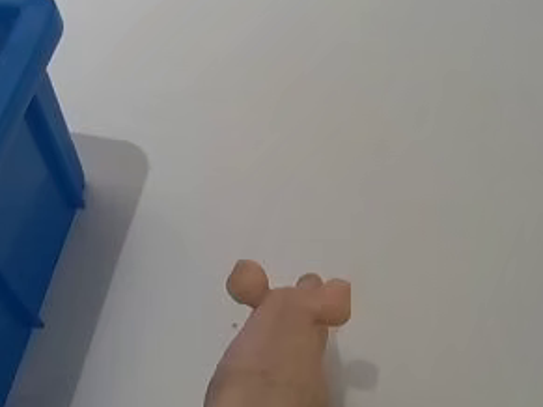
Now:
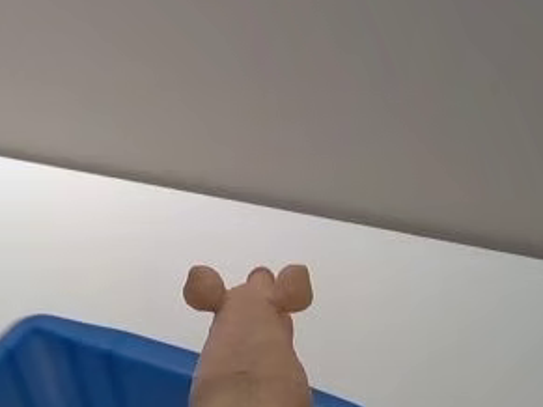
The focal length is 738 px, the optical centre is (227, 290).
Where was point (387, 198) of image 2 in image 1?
out of view
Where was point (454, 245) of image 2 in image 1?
out of view
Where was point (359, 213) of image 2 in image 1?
out of view
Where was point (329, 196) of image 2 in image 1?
out of view
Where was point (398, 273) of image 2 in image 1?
out of view
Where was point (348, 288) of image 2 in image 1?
out of view
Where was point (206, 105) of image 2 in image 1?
out of view
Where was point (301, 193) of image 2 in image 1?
out of view
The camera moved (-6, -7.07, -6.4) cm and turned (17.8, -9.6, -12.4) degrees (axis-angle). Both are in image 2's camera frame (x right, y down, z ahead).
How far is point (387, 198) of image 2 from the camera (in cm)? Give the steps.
Same point in image 1: out of view, so can't triangulate
Depth by eye ≈ 49.8 cm
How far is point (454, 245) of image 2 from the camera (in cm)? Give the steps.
Same point in image 1: out of view, so can't triangulate
Depth by eye ≈ 47.9 cm
